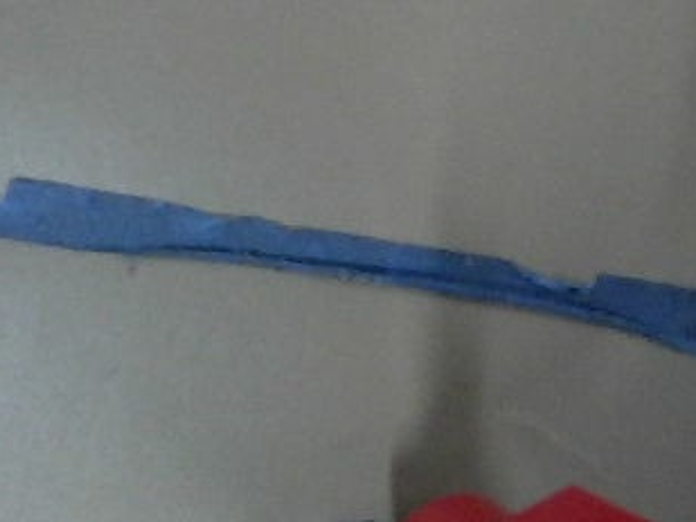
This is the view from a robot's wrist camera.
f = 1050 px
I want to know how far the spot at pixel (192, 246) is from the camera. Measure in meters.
0.159 m

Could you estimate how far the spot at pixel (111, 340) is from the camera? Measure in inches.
6.4 in

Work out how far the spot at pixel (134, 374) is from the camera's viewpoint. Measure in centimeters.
16.4 cm

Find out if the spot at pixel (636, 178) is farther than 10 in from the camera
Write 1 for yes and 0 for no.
0

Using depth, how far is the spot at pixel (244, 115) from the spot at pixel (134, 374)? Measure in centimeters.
4.4 cm

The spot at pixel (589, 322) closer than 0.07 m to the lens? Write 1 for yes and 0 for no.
0

